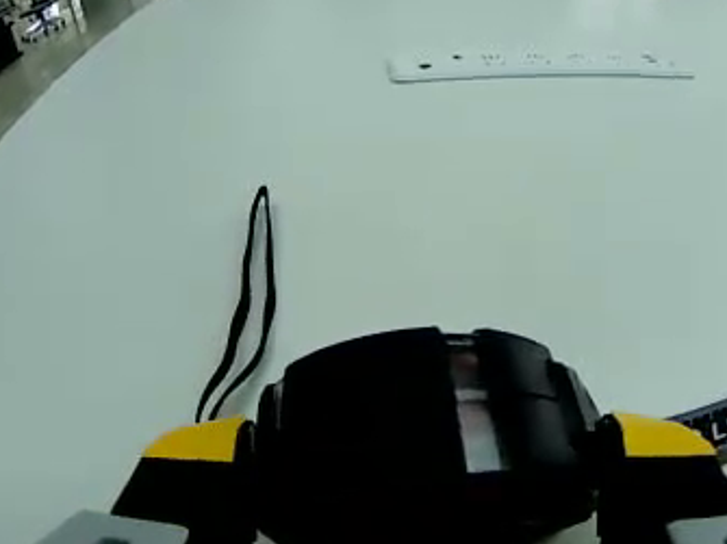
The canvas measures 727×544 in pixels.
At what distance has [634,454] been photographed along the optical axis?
0.076m

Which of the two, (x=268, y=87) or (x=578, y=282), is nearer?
(x=578, y=282)

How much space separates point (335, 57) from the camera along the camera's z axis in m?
0.385

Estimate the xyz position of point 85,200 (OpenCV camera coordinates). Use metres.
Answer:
(-0.198, -0.042, 0.278)

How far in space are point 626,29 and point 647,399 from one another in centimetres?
46.3

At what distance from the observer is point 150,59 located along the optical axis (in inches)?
17.85

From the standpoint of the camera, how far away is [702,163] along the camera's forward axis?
0.239 metres

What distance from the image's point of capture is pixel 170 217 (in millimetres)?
254

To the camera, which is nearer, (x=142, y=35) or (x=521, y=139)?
(x=521, y=139)

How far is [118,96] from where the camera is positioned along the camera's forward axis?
394 millimetres

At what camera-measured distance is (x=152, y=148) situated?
31.1 cm

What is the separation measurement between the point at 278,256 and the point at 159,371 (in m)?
0.082

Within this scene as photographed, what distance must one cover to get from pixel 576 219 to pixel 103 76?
521mm

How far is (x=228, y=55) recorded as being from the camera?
422 mm

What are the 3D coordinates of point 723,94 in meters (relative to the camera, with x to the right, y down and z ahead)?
(0.327, -0.157, 0.301)

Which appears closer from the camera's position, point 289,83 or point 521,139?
point 521,139

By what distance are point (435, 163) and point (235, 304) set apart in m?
0.140

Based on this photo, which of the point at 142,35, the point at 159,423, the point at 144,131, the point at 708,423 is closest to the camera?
the point at 708,423

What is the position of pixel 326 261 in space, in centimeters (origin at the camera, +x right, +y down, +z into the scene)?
(-1.8, -0.5, 22.0)

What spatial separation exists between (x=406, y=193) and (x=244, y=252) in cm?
9.2

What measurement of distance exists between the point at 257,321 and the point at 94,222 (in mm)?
151

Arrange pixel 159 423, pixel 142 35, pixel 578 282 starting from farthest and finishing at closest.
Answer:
pixel 142 35, pixel 578 282, pixel 159 423

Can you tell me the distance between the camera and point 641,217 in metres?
0.214
